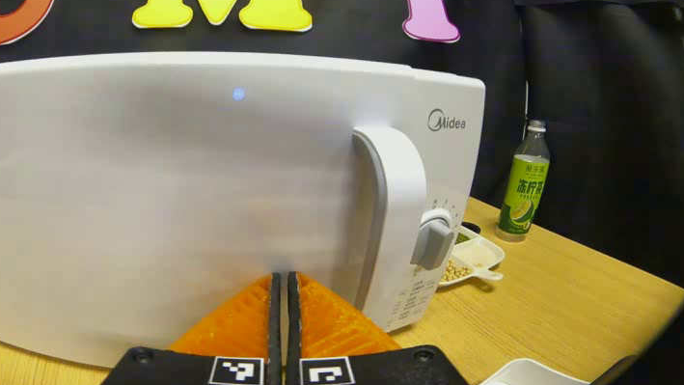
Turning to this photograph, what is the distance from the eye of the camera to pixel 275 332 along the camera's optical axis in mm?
98

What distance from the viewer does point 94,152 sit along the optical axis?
0.09 metres

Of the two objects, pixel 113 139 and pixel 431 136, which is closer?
pixel 113 139

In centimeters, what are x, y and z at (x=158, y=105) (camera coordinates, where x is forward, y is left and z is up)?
(9.5, 6.7, 3.5)

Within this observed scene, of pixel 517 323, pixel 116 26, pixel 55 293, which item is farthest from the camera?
pixel 116 26

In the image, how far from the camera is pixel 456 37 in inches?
25.90

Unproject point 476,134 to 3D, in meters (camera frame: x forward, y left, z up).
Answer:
(0.177, -0.085, 0.037)

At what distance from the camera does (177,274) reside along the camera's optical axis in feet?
0.42

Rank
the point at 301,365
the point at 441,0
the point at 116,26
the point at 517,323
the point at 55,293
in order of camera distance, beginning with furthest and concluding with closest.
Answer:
the point at 441,0
the point at 116,26
the point at 517,323
the point at 55,293
the point at 301,365

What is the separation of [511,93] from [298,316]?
951mm

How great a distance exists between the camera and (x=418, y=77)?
0.14 metres

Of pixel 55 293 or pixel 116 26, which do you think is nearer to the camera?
pixel 55 293

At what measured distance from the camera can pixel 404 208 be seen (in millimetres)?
130

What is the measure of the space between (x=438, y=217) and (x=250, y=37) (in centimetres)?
49.6

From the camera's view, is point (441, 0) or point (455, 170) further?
point (441, 0)

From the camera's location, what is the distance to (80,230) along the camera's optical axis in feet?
0.33

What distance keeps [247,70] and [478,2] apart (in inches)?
34.95

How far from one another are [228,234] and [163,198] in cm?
3.4

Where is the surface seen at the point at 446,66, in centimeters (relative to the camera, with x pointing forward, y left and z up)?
(66.8, -26.8, 33.5)

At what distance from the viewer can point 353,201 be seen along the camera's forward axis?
0.493 feet

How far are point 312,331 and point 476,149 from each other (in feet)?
0.49

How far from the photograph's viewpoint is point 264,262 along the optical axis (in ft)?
0.47

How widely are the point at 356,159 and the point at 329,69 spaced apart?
0.05m
